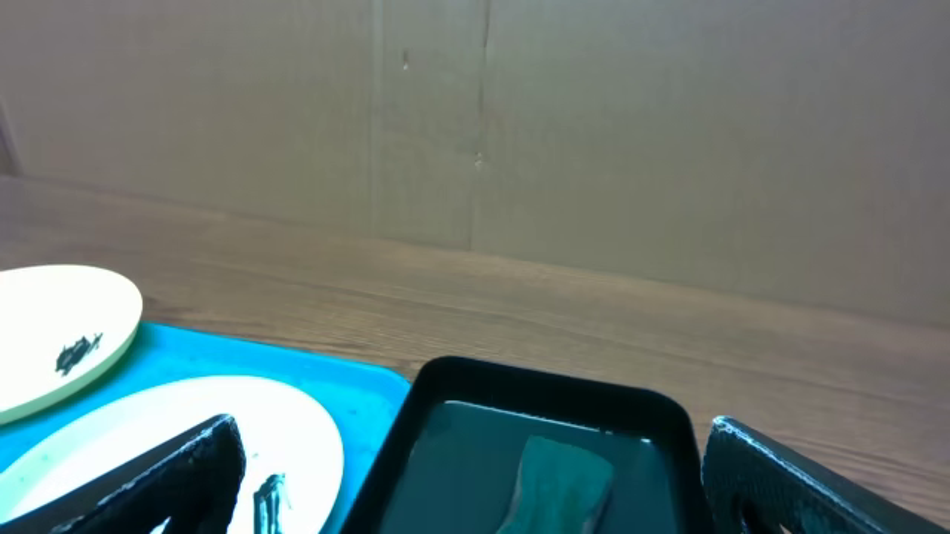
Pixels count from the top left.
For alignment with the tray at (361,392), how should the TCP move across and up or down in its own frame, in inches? left: 3.4 in / down: 7.0 in
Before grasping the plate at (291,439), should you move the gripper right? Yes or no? no
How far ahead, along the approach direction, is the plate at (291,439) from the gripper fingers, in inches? 6.7 in
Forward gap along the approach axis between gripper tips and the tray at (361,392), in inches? 9.1 in
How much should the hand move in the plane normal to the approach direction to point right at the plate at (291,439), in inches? left: 4.8 in / down: 6.6 in
